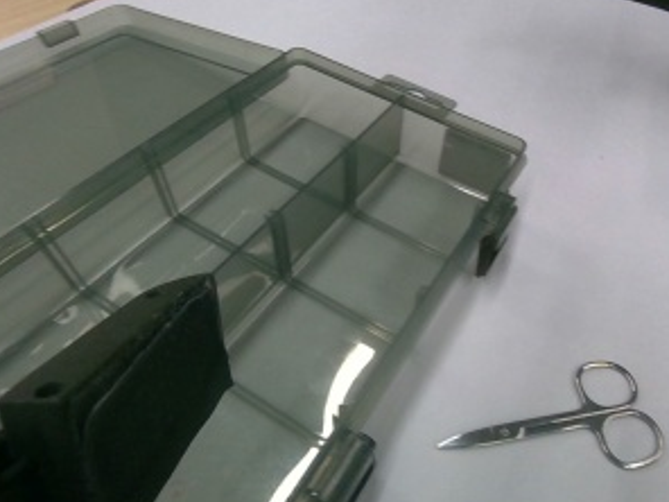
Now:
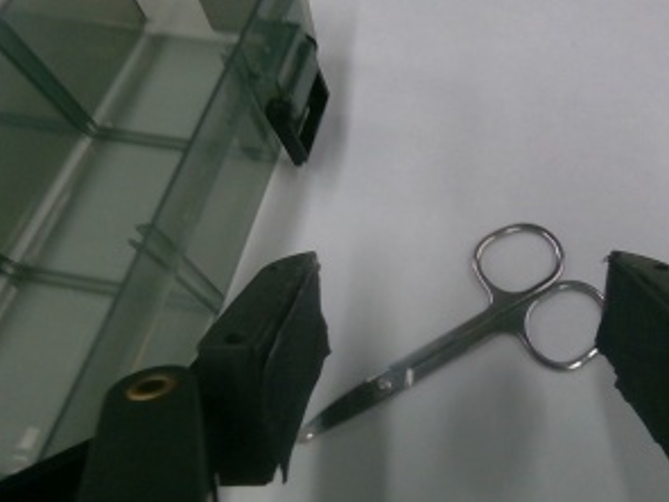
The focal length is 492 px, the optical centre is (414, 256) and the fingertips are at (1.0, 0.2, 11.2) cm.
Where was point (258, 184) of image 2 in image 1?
[450, 280]
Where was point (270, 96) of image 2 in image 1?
[487, 233]
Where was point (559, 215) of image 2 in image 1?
[639, 366]
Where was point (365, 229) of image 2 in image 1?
[509, 331]
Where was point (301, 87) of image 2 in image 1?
[504, 232]
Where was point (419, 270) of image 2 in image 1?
[541, 368]
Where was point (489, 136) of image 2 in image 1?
[602, 299]
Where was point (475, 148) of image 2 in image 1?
[592, 303]
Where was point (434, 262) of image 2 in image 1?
[551, 367]
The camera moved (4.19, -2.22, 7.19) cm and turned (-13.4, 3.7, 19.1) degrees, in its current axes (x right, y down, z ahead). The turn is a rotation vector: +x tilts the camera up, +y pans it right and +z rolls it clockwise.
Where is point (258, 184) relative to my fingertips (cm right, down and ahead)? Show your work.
Same point in image 1: (450, 280)
Lens distortion: small
Without the rotation = (450, 280) rotated by (13.4, -3.7, -19.1) degrees = (406, 158)
Shift in x = 406 - 258 = 148 px
Pixels from centre = 406 - 414 = -8 px
Depth = (focal length × move right - pixels from centre × move ahead) / shift = (492 × 4.19 - (-8) × 7.19) / 148 = (2061.48 - (-57.52)) / 148 = 2119 / 148 = 14.3 cm
Right of the camera = (x - centre x) × depth / focal length = (258 - 414) × 14.3 / 492 = -4.5 cm
Down from the camera = (y - centre y) × depth / focal length = (184 - 256) × 14.3 / 492 = -2.1 cm
From the fingertips = (right, down, depth) - fingertips = (-4.5, -2.1, 14.3) - (1.0, 0.2, 11.2) = (-5.5, -2.3, 3.1) cm
Is that point where the fingertips would close? no
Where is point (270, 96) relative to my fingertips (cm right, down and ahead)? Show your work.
Same point in image 1: (487, 233)
Lens distortion: small
Without the rotation = (487, 233) rotated by (13.4, -3.7, -19.1) degrees = (426, 98)
Shift in x = 426 - 270 = 156 px
Pixels from centre = 426 - 414 = 12 px
Depth = (focal length × move right - pixels from centre × move ahead) / shift = (492 × 4.19 - 12 × 7.19) / 156 = (2061.48 - 86.28) / 156 = 1975.2 / 156 = 12.7 cm
Right of the camera = (x - centre x) × depth / focal length = (270 - 414) × 12.7 / 492 = -3.7 cm
Down from the camera = (y - centre y) × depth / focal length = (96 - 256) × 12.7 / 492 = -4.1 cm
From the fingertips = (right, down, depth) - fingertips = (-3.7, -4.1, 12.7) - (1.0, 0.2, 11.2) = (-4.7, -4.3, 1.5) cm
Is that point where the fingertips would close? no
